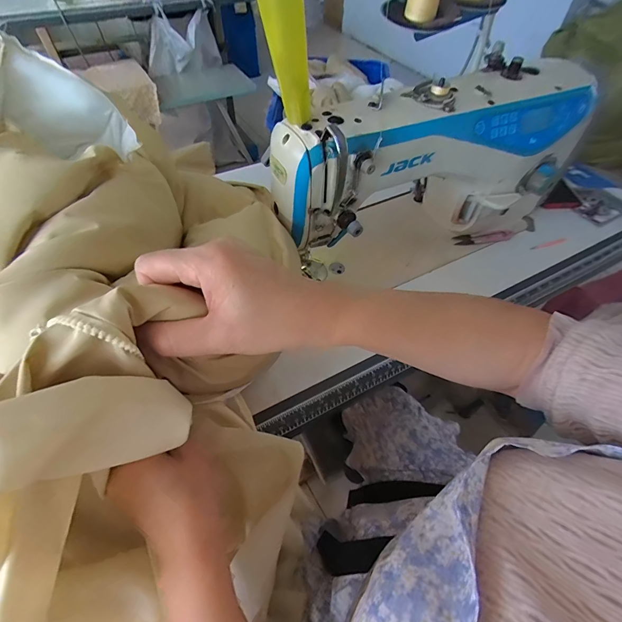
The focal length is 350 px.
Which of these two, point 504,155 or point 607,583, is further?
point 504,155

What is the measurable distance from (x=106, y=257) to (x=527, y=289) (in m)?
0.552

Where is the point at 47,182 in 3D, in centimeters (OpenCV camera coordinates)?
(-19.7, -9.6, 26.5)

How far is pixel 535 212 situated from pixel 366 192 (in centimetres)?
38.0

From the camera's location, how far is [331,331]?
221mm

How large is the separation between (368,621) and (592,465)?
167 millimetres

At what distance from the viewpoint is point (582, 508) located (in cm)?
20.0

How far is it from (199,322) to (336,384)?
0.895ft

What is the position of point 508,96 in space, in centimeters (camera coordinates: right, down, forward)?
(29.0, -31.6, 52.2)

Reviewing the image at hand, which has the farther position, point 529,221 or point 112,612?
point 529,221

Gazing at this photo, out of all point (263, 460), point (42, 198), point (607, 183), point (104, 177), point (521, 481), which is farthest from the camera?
point (607, 183)

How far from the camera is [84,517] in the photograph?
0.947ft

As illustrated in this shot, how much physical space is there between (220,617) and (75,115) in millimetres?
470

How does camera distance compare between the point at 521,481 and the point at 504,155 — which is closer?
the point at 521,481

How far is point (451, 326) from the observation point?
0.275 m

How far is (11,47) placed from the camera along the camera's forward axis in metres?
0.357

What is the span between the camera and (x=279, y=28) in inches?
12.64

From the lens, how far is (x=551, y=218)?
0.624m

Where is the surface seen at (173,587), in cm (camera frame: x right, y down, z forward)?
(-9.2, 18.5, 23.7)

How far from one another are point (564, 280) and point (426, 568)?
504mm

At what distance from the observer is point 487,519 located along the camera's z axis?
22.4 cm

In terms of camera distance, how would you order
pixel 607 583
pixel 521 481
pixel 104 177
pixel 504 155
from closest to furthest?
pixel 607 583 → pixel 521 481 → pixel 104 177 → pixel 504 155

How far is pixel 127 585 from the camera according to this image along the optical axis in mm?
264
